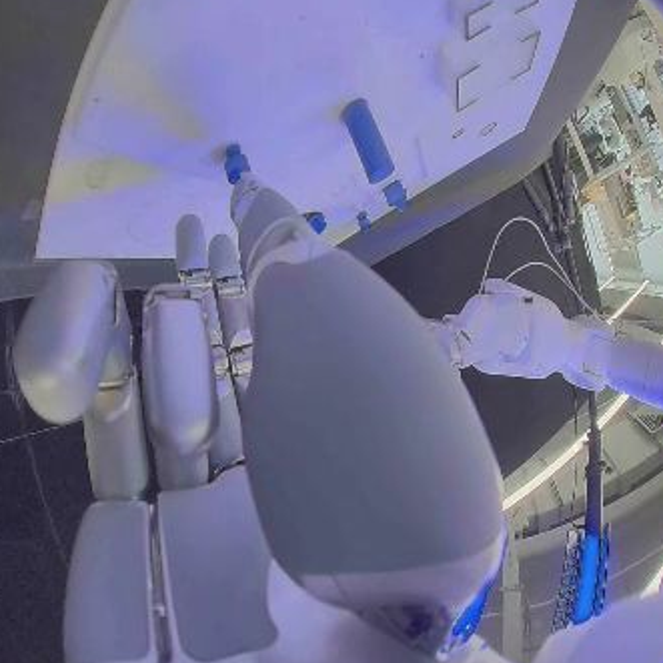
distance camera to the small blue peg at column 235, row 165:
12 cm
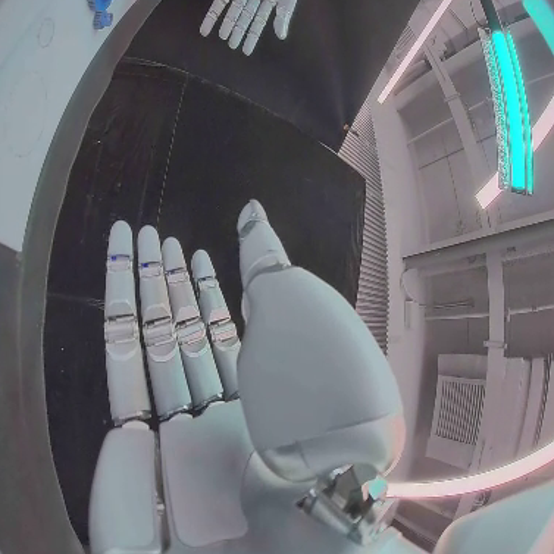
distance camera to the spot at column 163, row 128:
62 cm
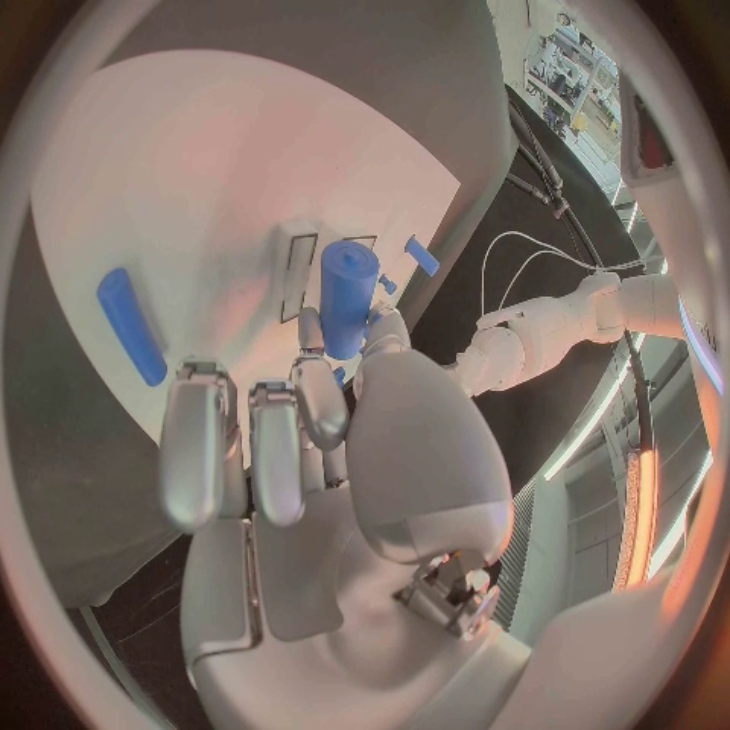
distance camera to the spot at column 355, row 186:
12 cm
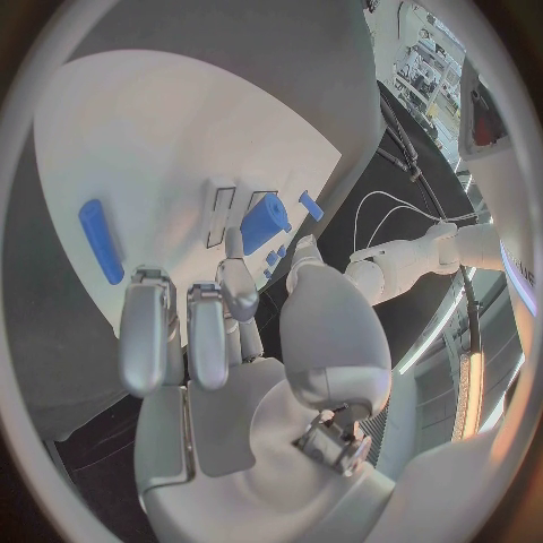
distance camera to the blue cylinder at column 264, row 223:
14 cm
